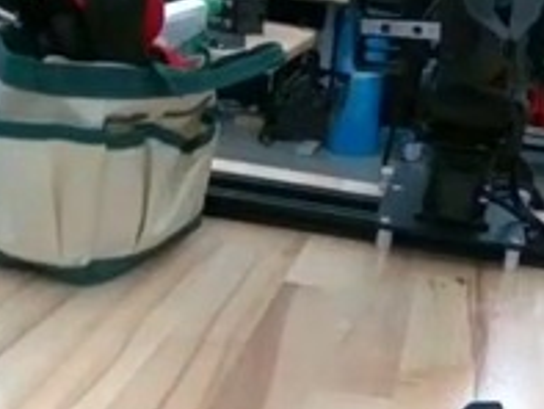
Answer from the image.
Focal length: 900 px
The estimated depth of point (45, 17) from the camera is 22.5 inches.
Looking through the camera, point (360, 333) is about 22.9 inches away.
The z-distance from the camera to point (147, 4) is 22.7 inches.
